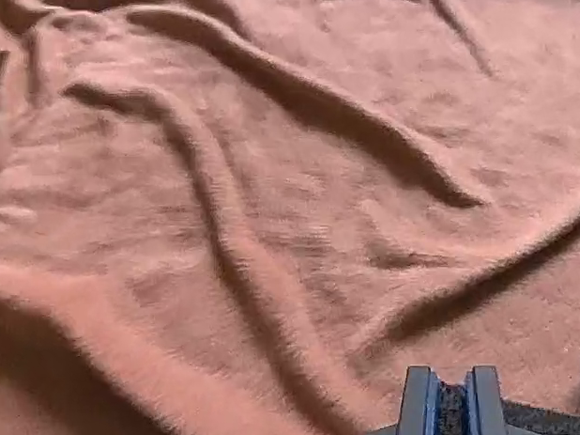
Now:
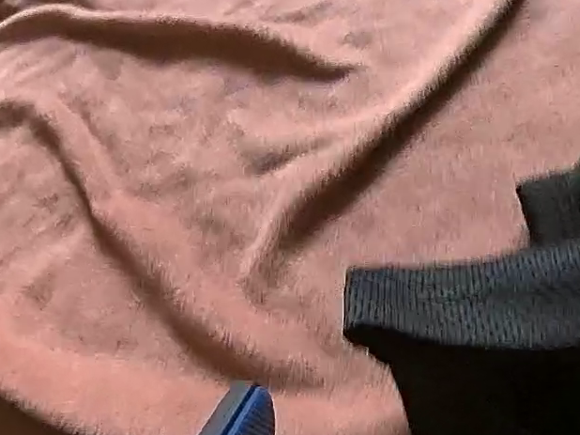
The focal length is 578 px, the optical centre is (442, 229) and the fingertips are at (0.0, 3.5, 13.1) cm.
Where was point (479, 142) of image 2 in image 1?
[565, 303]
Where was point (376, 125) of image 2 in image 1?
[490, 264]
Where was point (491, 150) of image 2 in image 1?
[573, 313]
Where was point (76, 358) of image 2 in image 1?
[175, 364]
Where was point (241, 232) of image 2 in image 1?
[355, 312]
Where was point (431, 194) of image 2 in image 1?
[519, 334]
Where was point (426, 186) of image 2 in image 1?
[516, 326]
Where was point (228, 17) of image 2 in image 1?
[375, 107]
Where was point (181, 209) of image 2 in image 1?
[303, 272]
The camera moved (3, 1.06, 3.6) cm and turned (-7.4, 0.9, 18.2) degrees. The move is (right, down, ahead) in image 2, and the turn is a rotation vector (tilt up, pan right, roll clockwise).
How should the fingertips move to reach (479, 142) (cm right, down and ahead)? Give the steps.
In image 1: (565, 303)
Lens distortion: small
Without the rotation = (565, 303) rotated by (7.4, -0.9, -18.2) degrees = (560, 189)
Parallax in x = 560 - 479 = 81 px
Pixels from centre = 560 - 442 = 118 px
Depth = (focal length * move right - pixels from centre * move ahead) / parallax = (578 * 3 - 118 * 3.6) / 81 = (1734 - 424.8) / 81 = 1309.2 / 81 = 16.2 cm
Right of the camera = (x - centre x) * depth / focal length = (479 - 442) * 16.2 / 578 = 1.0 cm
Down from the camera = (y - centre y) * depth / focal length = (142 - 229) * 16.2 / 578 = -2.4 cm
From the fingertips = (right, down, depth) - fingertips = (1.0, -2.4, 16.2) - (0.0, 3.5, 13.1) = (1.0, -5.9, 3.1) cm
If I closed now, would that point be between the fingertips? no
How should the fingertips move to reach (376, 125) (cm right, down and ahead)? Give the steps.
In image 1: (490, 264)
Lens distortion: small
Without the rotation = (490, 264) rotated by (7.4, -0.9, -18.2) degrees = (478, 175)
Parallax in x = 478 - 376 = 102 px
Pixels from centre = 478 - 442 = 36 px
Depth = (focal length * move right - pixels from centre * move ahead) / parallax = (578 * 3 - 36 * 3.6) / 102 = (1734 - 129.6) / 102 = 1604.4 / 102 = 15.7 cm
Right of the camera = (x - centre x) * depth / focal length = (376 - 442) * 15.7 / 578 = -1.8 cm
Down from the camera = (y - centre y) * depth / focal length = (125 - 229) * 15.7 / 578 = -2.8 cm
From the fingertips = (right, down, depth) - fingertips = (-1.8, -2.8, 15.7) - (0.0, 3.5, 13.1) = (-1.8, -6.3, 2.6) cm
If I closed now, would that point be between the fingertips? no
